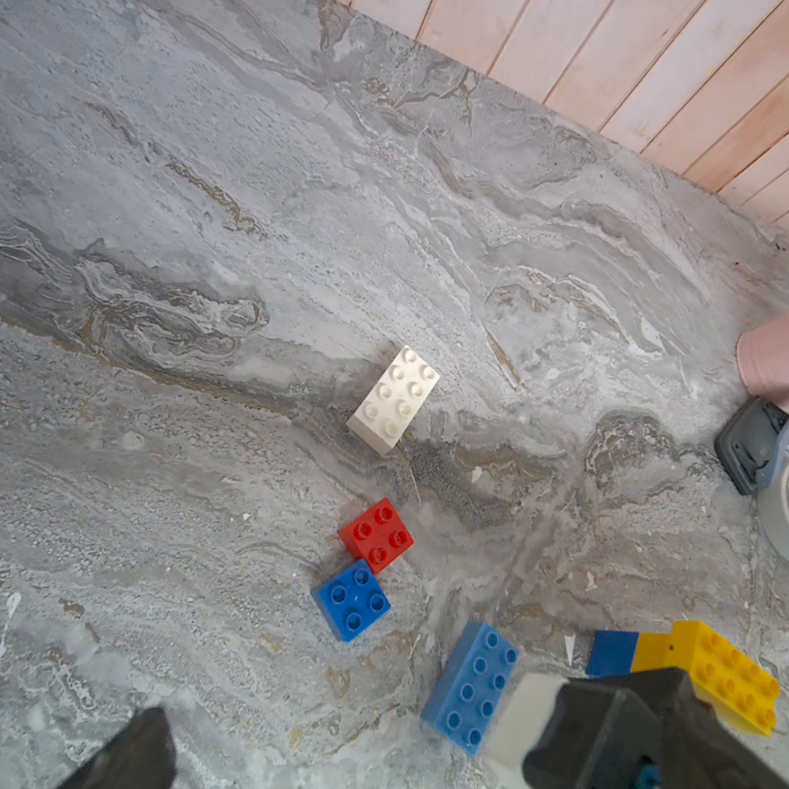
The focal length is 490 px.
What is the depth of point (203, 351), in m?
0.293
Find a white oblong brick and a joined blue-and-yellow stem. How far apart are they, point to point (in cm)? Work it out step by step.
White oblong brick: pixel (393, 400), depth: about 31.5 cm
Joined blue-and-yellow stem: pixel (650, 652), depth: about 30.1 cm
Difference in the image plane: about 21.4 cm
Depth difference = 31.5 - 30.1 = 1.4 cm
Distance = sqrt(difference in the image plane^2 + depth difference^2) = sqrt(21.4^2 + 1.4^2) = 21.4 cm
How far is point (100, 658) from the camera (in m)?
0.236
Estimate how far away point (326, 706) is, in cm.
27.3
